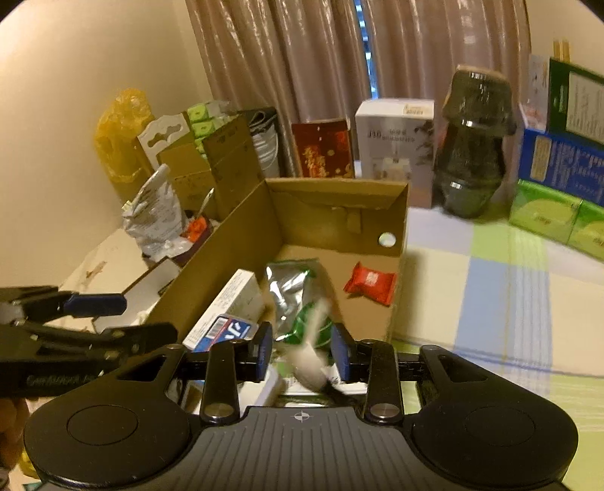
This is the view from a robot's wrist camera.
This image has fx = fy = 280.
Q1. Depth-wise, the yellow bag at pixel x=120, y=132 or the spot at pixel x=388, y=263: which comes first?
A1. the spot at pixel x=388, y=263

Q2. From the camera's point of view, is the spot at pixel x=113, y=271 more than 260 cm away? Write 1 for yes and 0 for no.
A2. 0

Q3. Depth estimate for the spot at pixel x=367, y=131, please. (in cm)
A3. 43.6 cm

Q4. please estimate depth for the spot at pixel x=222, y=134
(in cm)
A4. 105.9 cm

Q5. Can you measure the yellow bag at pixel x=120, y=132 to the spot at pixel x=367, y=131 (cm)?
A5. 121.1 cm

